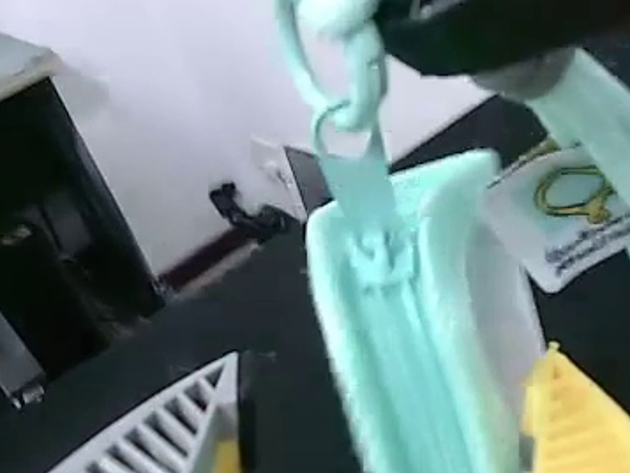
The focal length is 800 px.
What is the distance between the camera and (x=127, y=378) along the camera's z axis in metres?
0.495

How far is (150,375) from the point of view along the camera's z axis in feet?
1.612

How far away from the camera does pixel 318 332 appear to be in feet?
1.554

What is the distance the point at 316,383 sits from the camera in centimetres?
44.2

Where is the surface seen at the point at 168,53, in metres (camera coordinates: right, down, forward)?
(-0.335, -0.418, 1.825)

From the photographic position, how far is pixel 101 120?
5.928 ft

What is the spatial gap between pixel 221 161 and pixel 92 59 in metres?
0.397

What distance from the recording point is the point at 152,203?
1.930 metres

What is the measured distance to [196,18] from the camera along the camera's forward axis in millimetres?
1653

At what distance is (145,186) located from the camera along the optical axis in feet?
6.252

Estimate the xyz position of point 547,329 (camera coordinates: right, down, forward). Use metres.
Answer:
(0.121, 0.048, 0.421)

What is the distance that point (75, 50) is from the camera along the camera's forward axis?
5.696 feet

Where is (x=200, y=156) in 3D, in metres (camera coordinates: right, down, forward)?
(-0.281, -0.197, 1.955)
